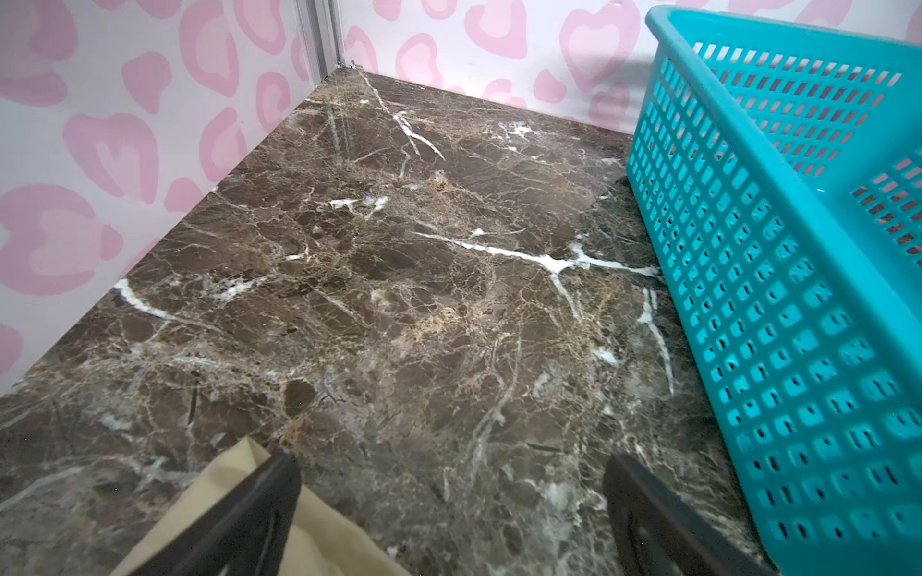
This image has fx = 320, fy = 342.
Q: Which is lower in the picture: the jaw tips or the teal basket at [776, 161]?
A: In the picture, the jaw tips appear lower than the teal basket at [776, 161].
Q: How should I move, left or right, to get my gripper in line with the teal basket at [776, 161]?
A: Right, judging by the image.
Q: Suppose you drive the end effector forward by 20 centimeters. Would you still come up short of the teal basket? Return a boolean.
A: false
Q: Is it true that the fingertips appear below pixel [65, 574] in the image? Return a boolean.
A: False.
